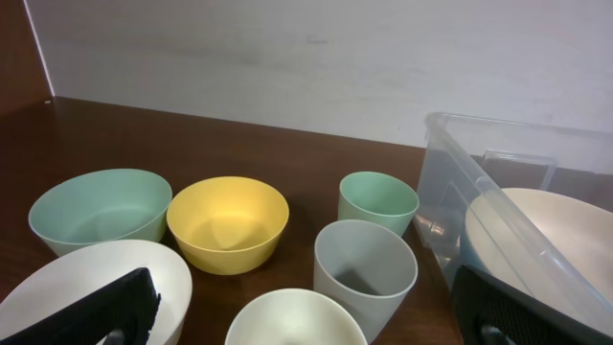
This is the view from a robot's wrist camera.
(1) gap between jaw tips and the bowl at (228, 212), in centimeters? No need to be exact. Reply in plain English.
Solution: Measured from the fingertips, the bowl at (228, 212) is 29 centimetres away.
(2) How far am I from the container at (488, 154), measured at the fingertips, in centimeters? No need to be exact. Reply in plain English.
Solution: The container at (488, 154) lies roughly 38 centimetres from the fingertips.
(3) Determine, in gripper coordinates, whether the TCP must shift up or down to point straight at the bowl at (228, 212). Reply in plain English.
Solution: To aim directly at the bowl at (228, 212), the end effector must shift, in its own frame, down.
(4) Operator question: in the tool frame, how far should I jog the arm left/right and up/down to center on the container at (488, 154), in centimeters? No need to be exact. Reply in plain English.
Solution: The alignment correction needed for the container at (488, 154) in the tool frame is 23 centimetres right and 8 centimetres down.
